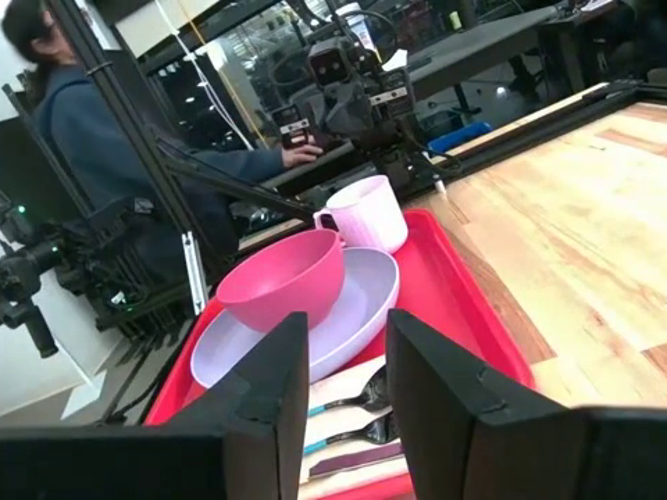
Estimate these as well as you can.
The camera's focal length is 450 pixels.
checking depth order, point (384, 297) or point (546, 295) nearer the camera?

point (546, 295)

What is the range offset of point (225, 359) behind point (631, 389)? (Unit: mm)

221mm

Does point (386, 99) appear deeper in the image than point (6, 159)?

no

